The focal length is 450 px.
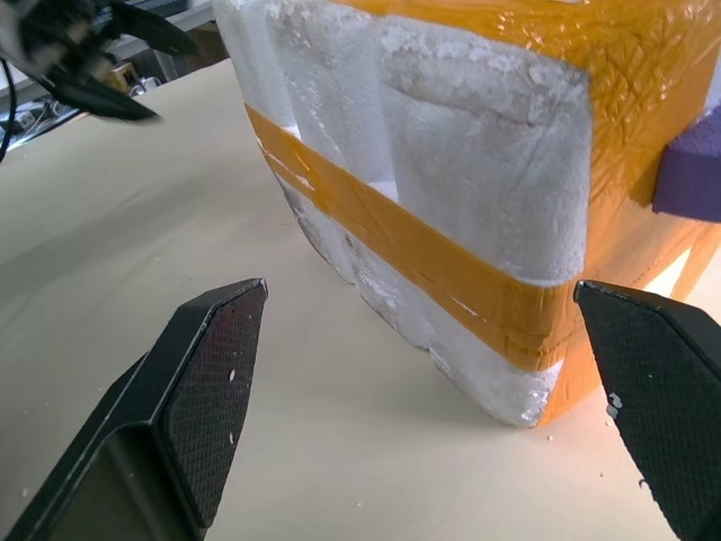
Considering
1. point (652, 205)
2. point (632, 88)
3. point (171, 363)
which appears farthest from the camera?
point (652, 205)

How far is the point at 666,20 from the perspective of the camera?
8.6 cm

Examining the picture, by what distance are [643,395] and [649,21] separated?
0.070 metres

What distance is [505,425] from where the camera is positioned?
0.227 metres

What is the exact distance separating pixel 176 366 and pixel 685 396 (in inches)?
3.02

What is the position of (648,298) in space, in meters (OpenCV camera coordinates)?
(0.055, 0.005, 0.082)

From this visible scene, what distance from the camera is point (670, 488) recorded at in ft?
0.230

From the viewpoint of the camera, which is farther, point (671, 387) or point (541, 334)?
point (541, 334)

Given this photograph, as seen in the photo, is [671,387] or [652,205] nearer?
[671,387]

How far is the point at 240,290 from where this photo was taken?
0.093 metres

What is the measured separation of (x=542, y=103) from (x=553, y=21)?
0.051ft

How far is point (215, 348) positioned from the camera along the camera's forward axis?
75 mm

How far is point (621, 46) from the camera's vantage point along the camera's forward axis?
0.083 meters

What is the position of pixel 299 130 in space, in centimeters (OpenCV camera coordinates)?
(-2.5, -6.4, 20.4)

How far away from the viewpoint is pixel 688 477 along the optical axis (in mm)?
67

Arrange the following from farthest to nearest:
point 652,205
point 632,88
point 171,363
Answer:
point 652,205
point 632,88
point 171,363

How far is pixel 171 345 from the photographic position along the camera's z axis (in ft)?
0.229

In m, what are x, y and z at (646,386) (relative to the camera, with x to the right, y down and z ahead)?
(0.051, 0.020, 0.077)

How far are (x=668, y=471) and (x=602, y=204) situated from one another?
63mm

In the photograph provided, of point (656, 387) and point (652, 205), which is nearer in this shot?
point (656, 387)

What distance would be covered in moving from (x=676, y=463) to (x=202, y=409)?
75mm

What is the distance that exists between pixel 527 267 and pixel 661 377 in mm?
51

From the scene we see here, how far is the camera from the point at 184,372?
0.213 ft
